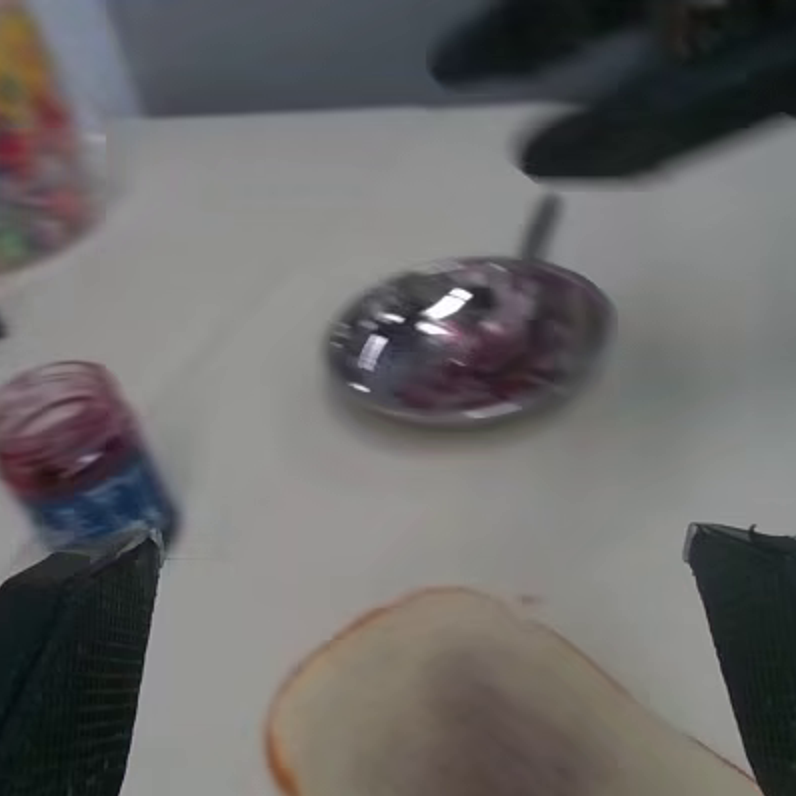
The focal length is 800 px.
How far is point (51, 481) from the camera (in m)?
0.30
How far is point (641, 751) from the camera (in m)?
0.24
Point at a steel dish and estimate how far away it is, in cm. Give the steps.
Position in the image: (469, 341)
Edge pixels: (326, 352), (611, 331)
Span in pixels = sqrt((611 - 326)^2 + (352 - 331)^2) = 286 px
Real span: about 13.7 cm
Distance = focal length * real span / span in pixels = 800 * 13.7 / 286 = 38.3 cm
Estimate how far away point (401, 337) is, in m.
0.42
